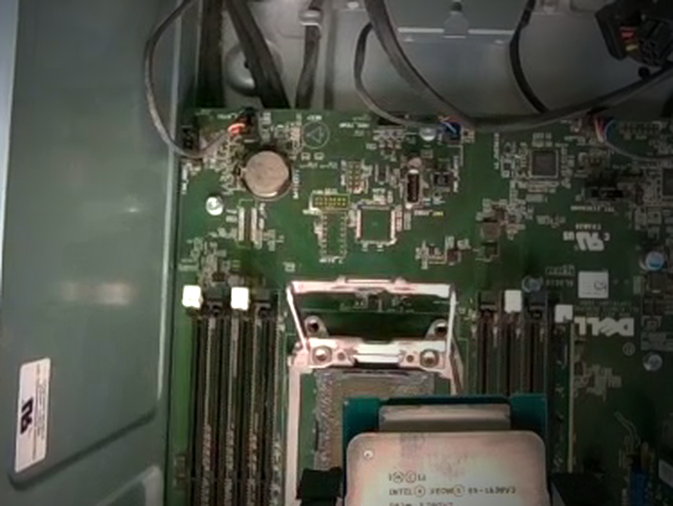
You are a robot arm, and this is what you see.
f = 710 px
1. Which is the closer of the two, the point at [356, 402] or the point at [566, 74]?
point at [356, 402]
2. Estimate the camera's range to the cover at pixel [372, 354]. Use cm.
30.6
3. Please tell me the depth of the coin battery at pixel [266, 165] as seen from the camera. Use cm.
31.5
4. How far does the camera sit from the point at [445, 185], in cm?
31.1
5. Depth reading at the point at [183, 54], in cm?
32.5
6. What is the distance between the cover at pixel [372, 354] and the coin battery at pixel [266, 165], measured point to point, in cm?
9.4
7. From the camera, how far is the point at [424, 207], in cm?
31.3
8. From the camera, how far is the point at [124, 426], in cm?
28.2
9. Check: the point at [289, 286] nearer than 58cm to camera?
yes
